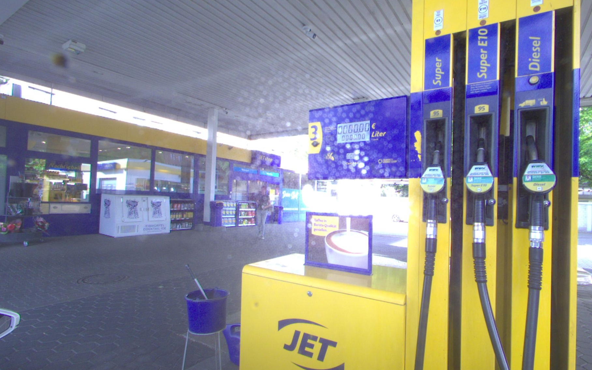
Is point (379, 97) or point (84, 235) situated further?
point (84, 235)

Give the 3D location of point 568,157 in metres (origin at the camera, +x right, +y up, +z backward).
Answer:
(0.99, 0.10, -1.14)

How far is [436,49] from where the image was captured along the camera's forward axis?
1.15m

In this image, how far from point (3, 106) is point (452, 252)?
11.4 metres

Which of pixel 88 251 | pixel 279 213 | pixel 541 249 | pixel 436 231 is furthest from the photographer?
pixel 279 213

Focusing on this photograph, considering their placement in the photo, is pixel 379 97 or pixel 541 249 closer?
pixel 379 97

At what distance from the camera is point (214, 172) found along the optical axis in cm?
1256

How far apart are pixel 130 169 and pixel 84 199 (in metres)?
6.05

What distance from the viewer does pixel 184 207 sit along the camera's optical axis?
11.9 m

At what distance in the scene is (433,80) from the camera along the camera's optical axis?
1153 millimetres

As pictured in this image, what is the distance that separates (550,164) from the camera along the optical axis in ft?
3.29

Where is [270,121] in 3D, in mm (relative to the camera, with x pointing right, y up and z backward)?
(-1152, 2725, -14501)

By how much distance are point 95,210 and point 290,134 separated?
9.25 meters

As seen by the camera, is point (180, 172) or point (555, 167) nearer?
point (555, 167)

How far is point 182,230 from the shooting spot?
1156 cm

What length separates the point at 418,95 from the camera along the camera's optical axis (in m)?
1.15

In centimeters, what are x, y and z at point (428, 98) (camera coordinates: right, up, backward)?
(57, 36, -136)

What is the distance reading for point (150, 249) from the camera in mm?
8131

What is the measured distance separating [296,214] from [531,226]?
17.4 m

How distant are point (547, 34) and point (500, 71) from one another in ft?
0.76

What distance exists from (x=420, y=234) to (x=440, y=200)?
633 inches

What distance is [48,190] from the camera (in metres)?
11.8

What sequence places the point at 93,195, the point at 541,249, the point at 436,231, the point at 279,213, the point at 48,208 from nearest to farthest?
the point at 541,249, the point at 436,231, the point at 48,208, the point at 93,195, the point at 279,213
